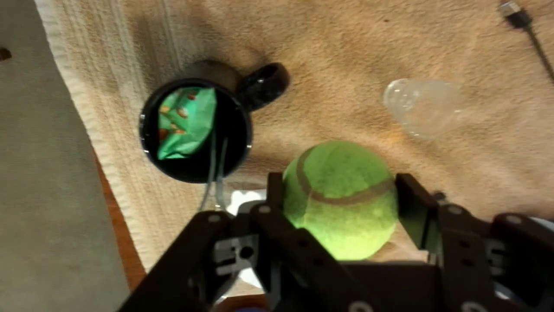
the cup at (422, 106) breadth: 3.2 in
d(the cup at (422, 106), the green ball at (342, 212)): 9.4 in
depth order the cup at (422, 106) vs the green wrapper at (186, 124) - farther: The cup
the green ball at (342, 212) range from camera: 5.5 in
